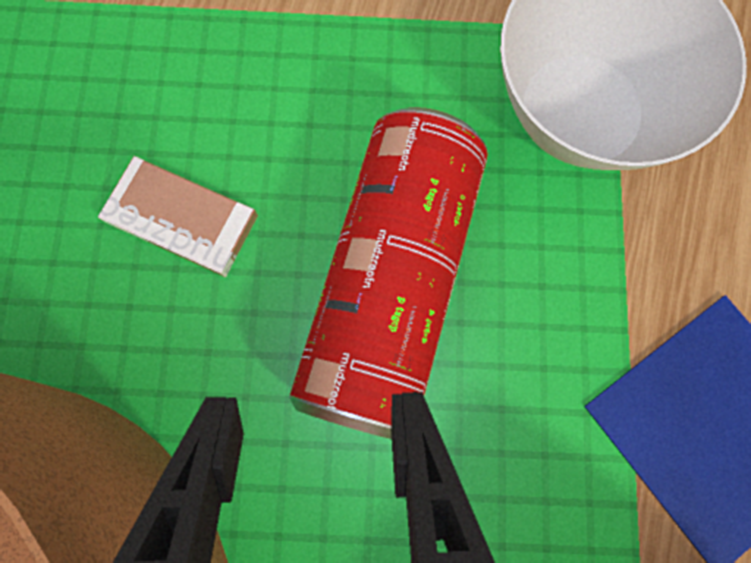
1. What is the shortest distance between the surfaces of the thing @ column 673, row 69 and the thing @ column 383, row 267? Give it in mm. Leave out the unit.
18
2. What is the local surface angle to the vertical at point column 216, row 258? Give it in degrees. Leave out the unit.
88
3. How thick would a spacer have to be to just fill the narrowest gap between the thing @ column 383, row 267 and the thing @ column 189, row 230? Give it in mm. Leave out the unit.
47
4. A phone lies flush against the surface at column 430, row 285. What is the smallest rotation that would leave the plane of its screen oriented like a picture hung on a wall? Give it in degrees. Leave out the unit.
52
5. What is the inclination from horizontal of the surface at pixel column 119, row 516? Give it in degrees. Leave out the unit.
88
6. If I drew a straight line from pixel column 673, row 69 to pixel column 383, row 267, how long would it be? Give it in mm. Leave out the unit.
175
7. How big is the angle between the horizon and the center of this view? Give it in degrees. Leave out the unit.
78
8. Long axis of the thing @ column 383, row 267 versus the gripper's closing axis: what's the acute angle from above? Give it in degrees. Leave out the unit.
73
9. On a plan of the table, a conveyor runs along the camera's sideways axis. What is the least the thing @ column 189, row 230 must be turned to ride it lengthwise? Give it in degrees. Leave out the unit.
24
